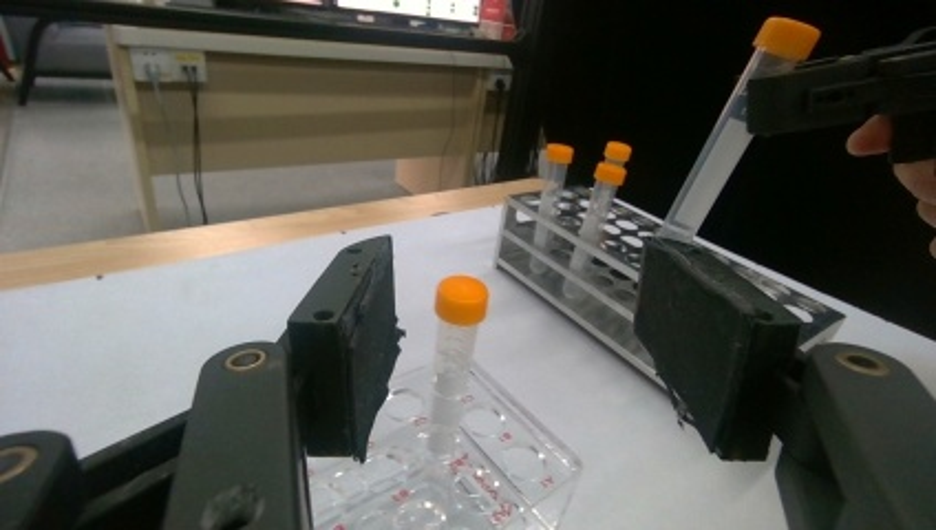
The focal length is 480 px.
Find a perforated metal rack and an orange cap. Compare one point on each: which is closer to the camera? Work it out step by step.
Perforated metal rack: at (599, 312), depth ≈ 37.7 cm
Orange cap: at (460, 292), depth ≈ 18.6 cm
Compare the depths: 18.6 < 37.7
Answer: orange cap
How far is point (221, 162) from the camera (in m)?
1.462
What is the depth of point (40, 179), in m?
2.019
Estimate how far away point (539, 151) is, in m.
1.639
